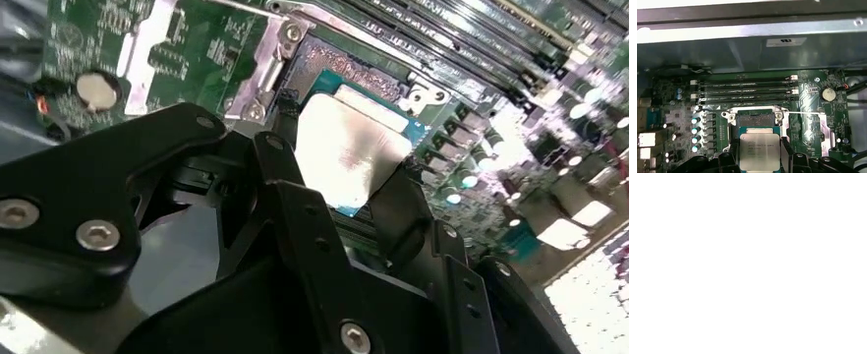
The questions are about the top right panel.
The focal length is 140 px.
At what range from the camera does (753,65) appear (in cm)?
19.0

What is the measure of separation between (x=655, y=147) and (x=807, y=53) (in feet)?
0.774

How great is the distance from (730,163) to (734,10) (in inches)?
3.78

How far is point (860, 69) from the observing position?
9.31 inches

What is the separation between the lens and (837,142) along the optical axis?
20.7 cm

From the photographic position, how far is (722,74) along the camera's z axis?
0.739 feet

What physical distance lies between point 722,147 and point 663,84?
0.449ft

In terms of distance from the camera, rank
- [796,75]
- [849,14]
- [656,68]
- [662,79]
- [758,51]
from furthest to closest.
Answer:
1. [662,79]
2. [796,75]
3. [656,68]
4. [758,51]
5. [849,14]

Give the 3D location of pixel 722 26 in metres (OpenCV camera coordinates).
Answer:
(-0.015, -0.033, 0.076)

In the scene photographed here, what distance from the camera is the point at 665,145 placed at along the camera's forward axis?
21.9 centimetres

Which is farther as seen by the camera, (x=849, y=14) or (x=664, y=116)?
(x=664, y=116)

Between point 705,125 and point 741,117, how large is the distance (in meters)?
0.057

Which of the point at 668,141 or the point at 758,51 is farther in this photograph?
the point at 668,141

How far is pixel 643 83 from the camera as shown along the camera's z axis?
0.177 metres

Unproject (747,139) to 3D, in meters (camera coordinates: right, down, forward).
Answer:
(-0.004, 0.055, 0.151)

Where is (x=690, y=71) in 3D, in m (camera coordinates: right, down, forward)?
(-0.091, -0.024, 0.210)

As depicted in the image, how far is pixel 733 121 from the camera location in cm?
21.6

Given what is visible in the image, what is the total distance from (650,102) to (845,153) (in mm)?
298

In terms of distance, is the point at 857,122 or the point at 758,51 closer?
the point at 758,51

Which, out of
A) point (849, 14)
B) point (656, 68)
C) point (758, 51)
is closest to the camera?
point (849, 14)

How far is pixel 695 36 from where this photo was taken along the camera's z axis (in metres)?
0.076

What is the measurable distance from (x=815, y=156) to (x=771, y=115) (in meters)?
0.091

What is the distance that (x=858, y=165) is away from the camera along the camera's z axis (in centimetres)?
22.1
